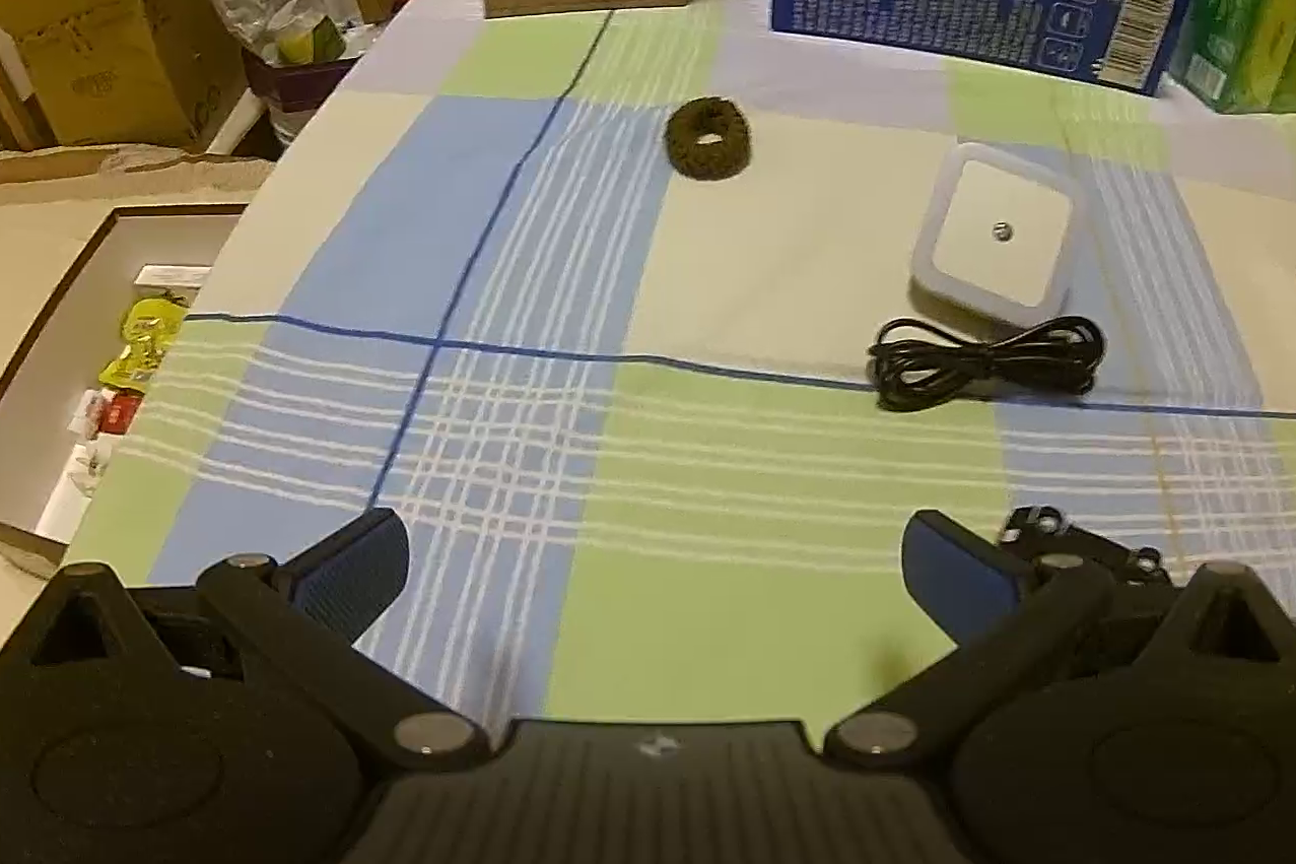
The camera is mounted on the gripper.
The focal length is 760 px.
To wedge a folded napkin into the gap between the white square night light and the dark hair scrunchie, which side of the white square night light should it go against, from the camera's view: right or left? -> Left.
Measuring horizontal pixel position from the image's left edge, is the white square night light nearer to that edge than the dark hair scrunchie? -> No.
